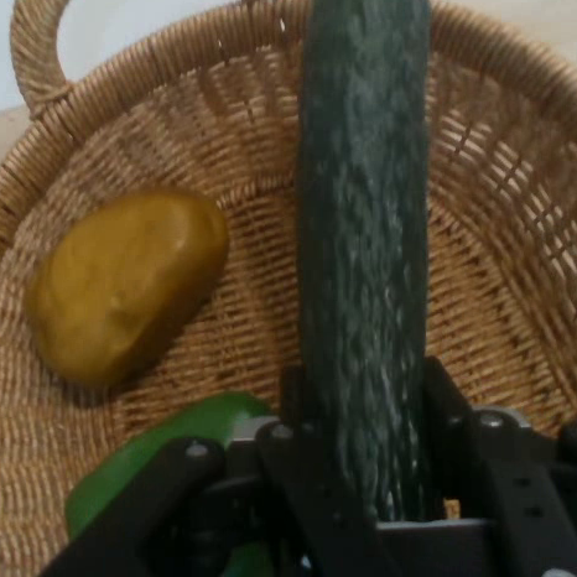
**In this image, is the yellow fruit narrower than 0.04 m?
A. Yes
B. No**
B. No

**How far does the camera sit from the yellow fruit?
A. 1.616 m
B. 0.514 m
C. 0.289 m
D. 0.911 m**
C. 0.289 m

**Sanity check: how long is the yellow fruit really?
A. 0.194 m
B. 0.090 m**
B. 0.090 m

